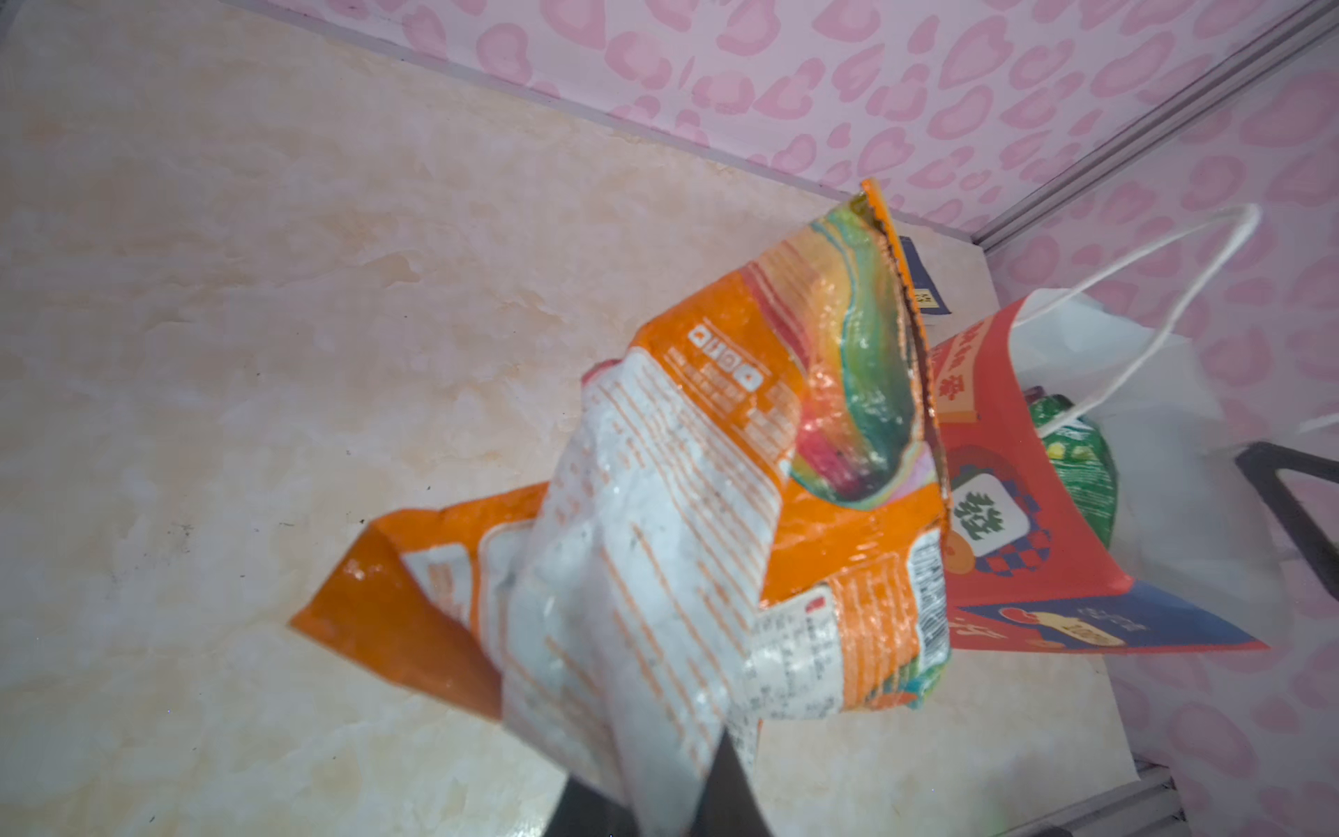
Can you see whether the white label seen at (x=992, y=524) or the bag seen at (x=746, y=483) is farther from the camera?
the white label
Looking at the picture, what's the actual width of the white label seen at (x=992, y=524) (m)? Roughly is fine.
0.03 meters
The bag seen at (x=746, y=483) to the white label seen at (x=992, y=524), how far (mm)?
245 millimeters
